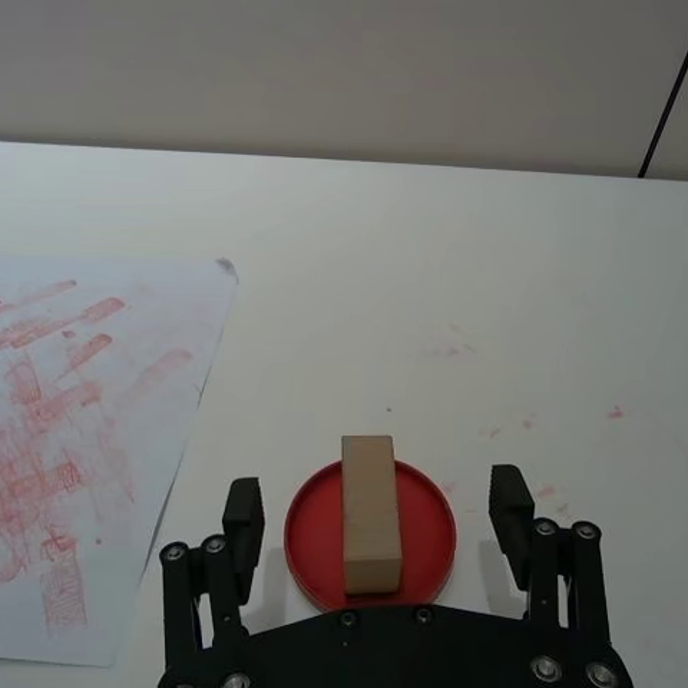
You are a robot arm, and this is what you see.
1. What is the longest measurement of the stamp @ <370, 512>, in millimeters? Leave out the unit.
55
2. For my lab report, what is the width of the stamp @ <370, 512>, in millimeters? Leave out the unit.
19
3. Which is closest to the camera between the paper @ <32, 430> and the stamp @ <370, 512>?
stamp
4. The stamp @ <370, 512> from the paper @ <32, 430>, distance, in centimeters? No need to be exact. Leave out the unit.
16
